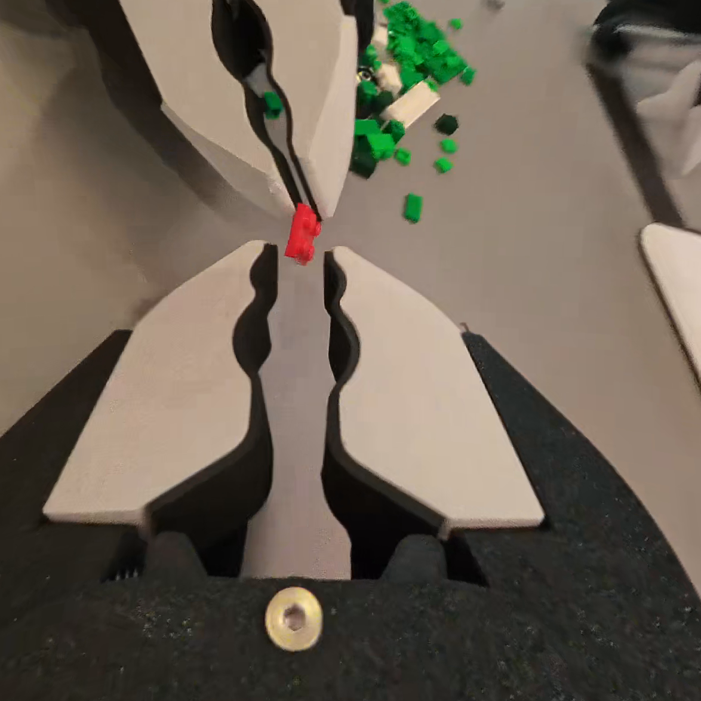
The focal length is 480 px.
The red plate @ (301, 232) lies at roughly 13.5 cm from the camera.
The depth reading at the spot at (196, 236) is 17.9 cm.
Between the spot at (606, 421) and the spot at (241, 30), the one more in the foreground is the spot at (241, 30).
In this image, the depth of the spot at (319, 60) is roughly 12.3 cm.
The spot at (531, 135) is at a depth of 33.3 cm.
